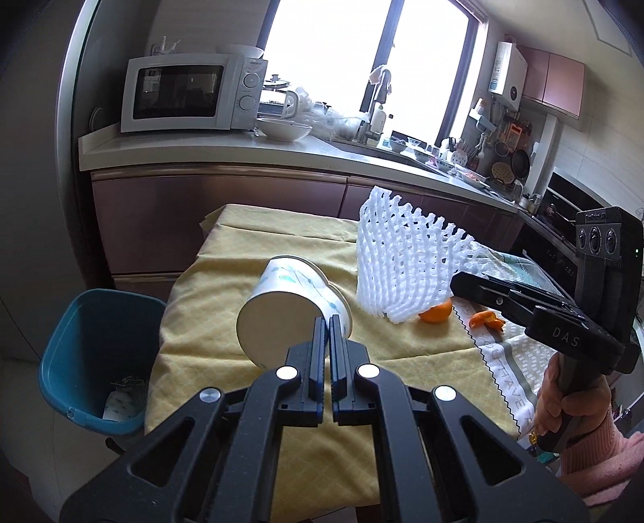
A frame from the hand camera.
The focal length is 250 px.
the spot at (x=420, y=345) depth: 26.3 centimeters
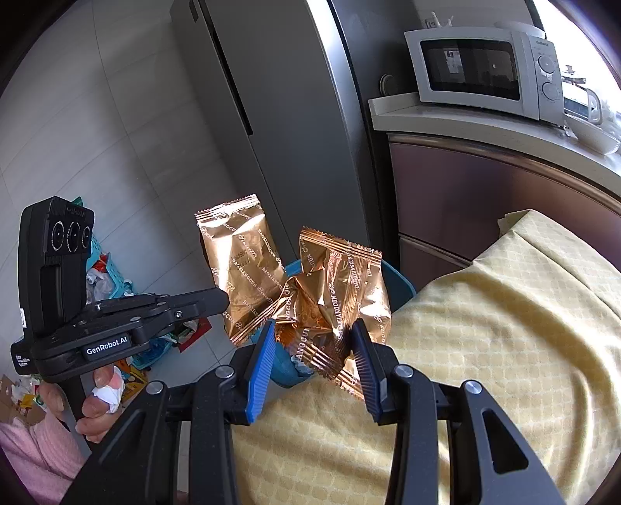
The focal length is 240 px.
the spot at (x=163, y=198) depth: 107.4 centimeters
